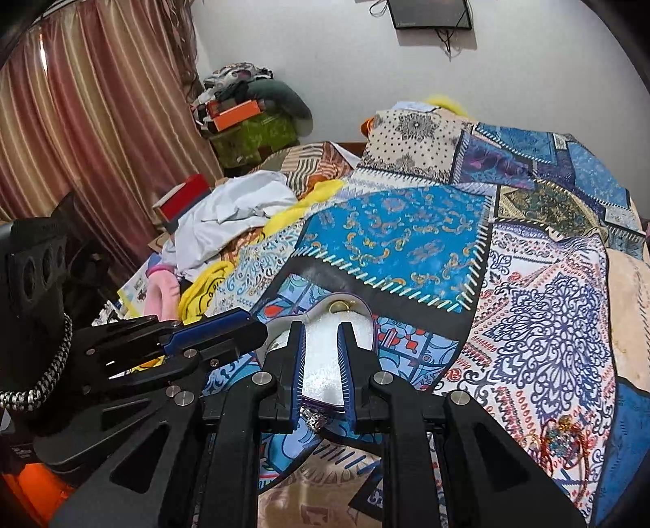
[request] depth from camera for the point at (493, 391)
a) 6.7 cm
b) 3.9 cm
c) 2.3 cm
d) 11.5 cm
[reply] d
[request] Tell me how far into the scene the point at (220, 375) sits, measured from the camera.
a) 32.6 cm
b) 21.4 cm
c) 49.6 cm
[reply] b
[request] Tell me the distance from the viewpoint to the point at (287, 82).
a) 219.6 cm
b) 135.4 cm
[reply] b
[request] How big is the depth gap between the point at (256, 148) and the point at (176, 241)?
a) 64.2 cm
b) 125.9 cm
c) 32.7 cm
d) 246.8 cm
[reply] a
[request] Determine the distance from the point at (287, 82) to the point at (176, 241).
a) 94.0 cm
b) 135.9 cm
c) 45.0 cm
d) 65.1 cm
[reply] b
